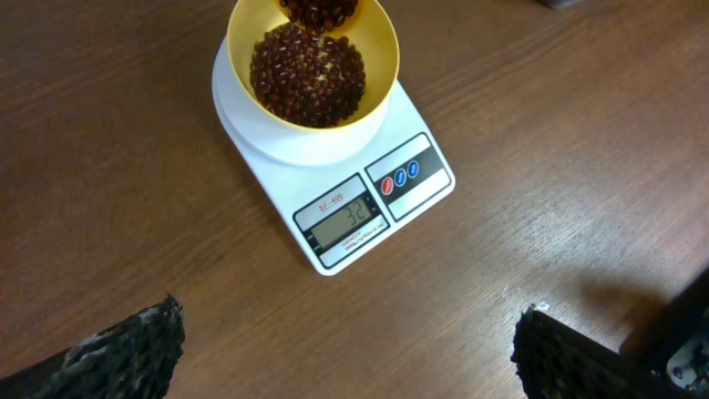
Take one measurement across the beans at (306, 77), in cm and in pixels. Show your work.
Real span: about 9.2 cm
Endpoints: (251, 63), (364, 92)
Span in the image = sqrt((364 - 251)^2 + (92 - 63)^2) = 117 px
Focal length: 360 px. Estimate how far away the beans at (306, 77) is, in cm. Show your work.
Distance = focal length * real span / span in the image = 360 * 9.2 / 117 = 28.3 cm
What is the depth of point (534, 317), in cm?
9.2
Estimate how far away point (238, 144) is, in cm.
29.1
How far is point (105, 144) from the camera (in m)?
0.29
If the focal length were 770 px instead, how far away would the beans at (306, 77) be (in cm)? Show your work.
Distance = focal length * real span / span in the image = 770 * 9.2 / 117 = 60.5 cm
